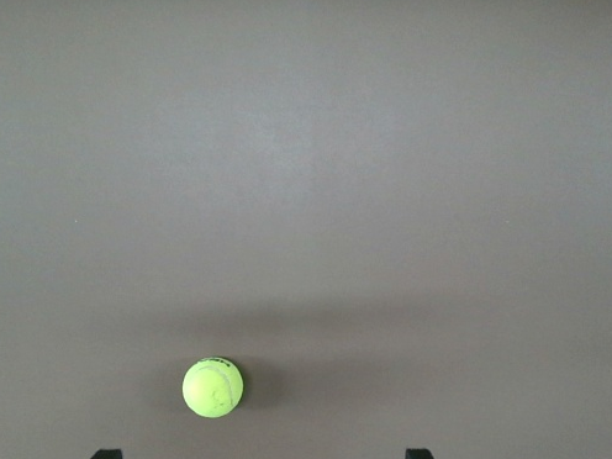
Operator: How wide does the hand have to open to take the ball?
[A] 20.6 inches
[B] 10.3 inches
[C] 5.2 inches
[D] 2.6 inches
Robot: [D]
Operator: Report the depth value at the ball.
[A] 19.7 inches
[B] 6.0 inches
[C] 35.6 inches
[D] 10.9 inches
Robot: [A]
